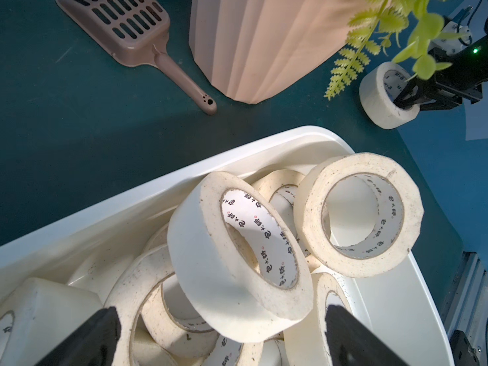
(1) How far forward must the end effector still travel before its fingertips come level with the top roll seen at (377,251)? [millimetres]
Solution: Something like 103 mm.
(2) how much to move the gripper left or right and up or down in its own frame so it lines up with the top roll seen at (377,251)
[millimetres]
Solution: To center the top roll seen at (377,251) on the tool axis, the gripper moves 153 mm right and 73 mm down.
